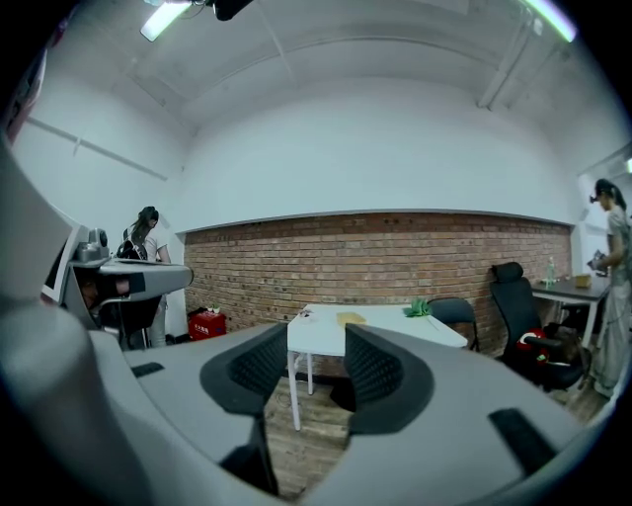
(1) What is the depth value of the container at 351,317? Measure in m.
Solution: 0.725
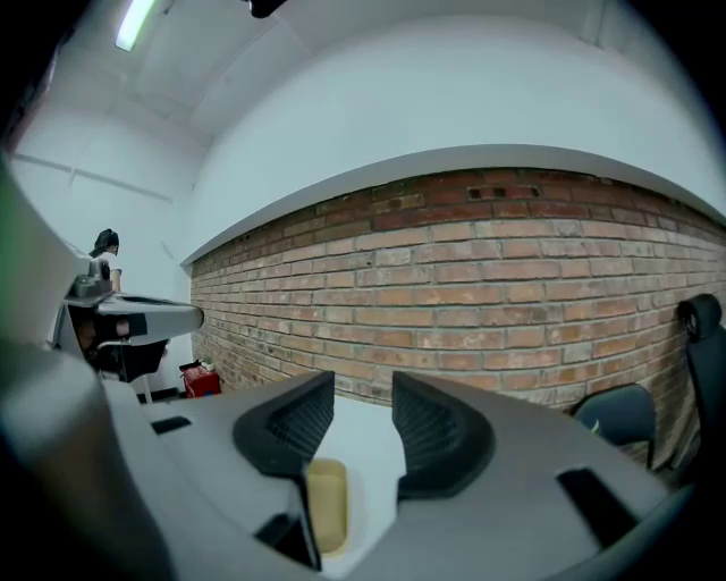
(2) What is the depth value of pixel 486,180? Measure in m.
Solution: 0.382
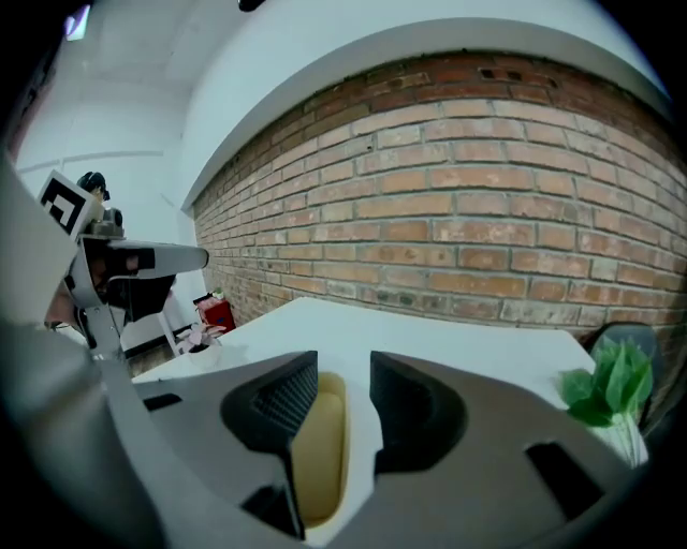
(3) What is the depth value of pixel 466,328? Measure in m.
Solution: 0.298
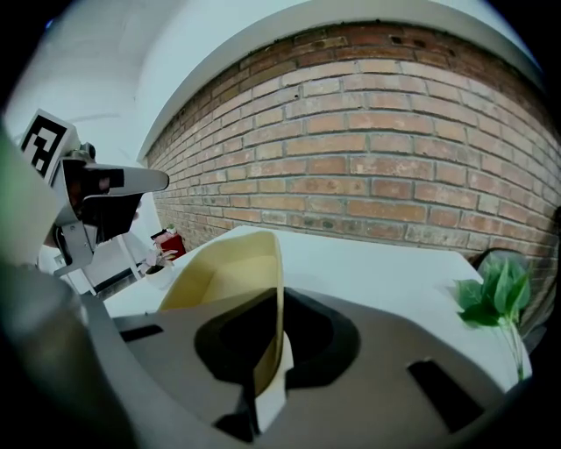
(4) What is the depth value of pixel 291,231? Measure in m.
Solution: 0.461
